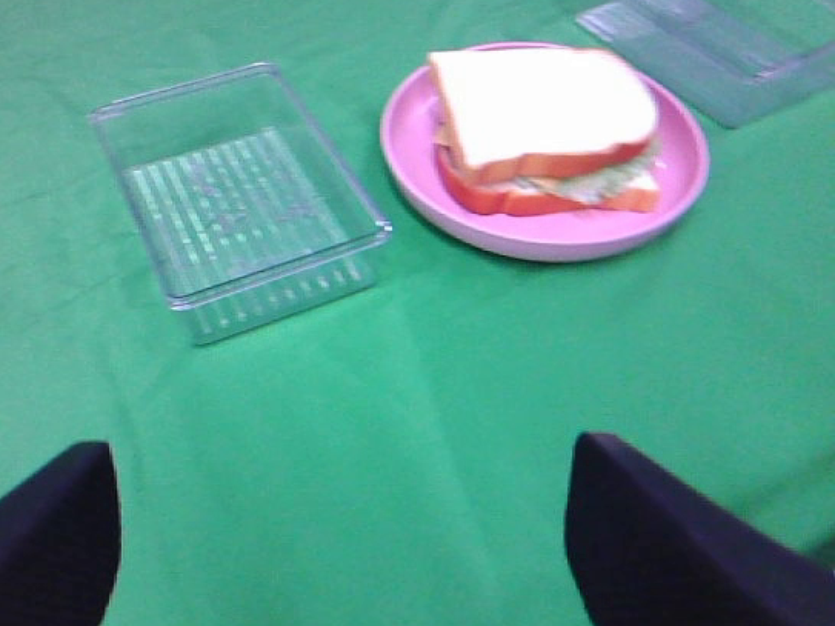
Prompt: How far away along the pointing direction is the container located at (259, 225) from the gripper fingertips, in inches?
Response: Roughly 15.2 inches.

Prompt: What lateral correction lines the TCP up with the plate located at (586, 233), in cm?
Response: It's 16.1 centimeters to the right.

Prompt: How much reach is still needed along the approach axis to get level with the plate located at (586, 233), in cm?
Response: I'd say 35.8 centimeters.

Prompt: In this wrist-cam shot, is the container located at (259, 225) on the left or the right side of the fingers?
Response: The answer is left.

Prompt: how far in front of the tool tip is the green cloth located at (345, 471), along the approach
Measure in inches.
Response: Still 9.0 inches.

